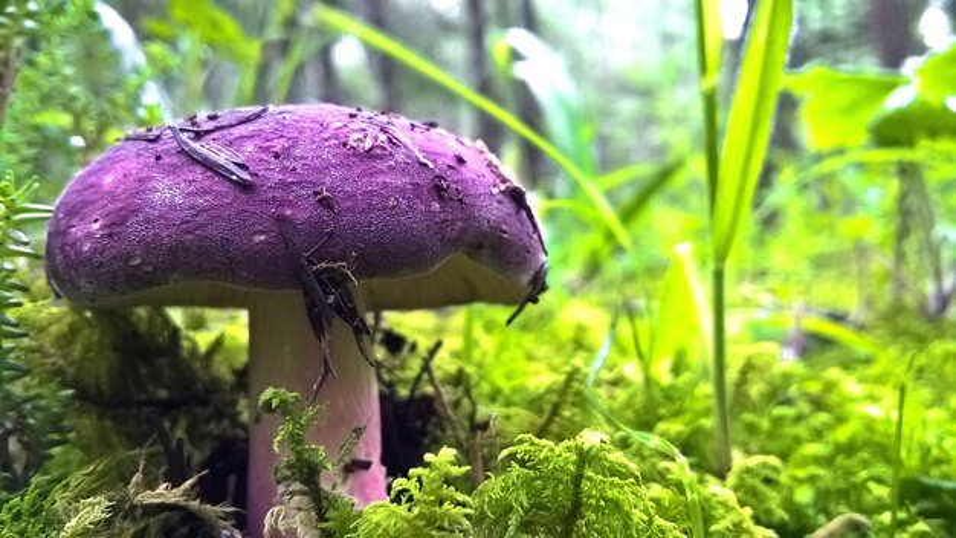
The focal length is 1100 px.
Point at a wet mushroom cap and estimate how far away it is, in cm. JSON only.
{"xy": [327, 205], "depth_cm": 22.2}
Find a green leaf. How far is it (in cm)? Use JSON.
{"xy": [680, 312], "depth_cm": 30.1}
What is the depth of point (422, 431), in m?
0.292
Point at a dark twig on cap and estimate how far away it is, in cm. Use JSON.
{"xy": [326, 300], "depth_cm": 22.0}
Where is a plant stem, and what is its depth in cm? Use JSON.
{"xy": [720, 375], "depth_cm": 27.2}
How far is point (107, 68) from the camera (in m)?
0.348
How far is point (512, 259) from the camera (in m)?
0.249
